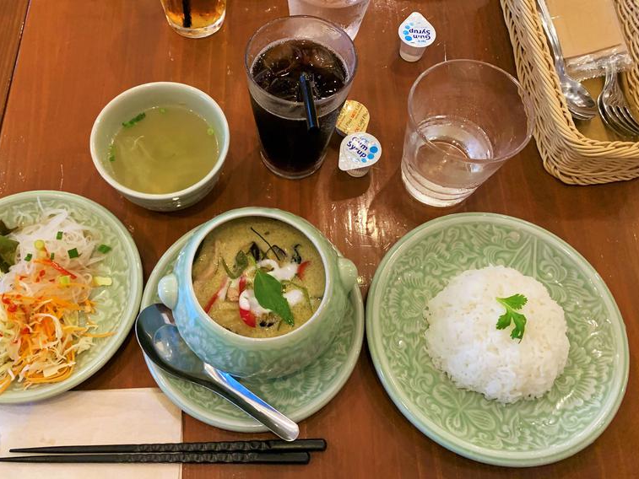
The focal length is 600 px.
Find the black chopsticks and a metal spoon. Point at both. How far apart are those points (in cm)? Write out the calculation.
Black chopsticks: at (177, 452), depth: about 41.0 cm
Metal spoon: at (200, 372), depth: about 40.7 cm
Difference across the image: about 5.8 cm
Depth difference = 41.0 - 40.7 = 0.3 cm
Distance = sqrt(difference across the image^2 + depth difference^2) = sqrt(5.8^2 + 0.3^2) = 5.8 cm
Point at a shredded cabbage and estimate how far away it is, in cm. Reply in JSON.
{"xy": [32, 308], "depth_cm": 44.0}
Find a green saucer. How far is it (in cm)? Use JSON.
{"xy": [470, 408], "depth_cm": 41.7}
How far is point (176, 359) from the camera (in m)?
0.411
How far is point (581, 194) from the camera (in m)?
0.508
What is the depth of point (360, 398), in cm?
43.3
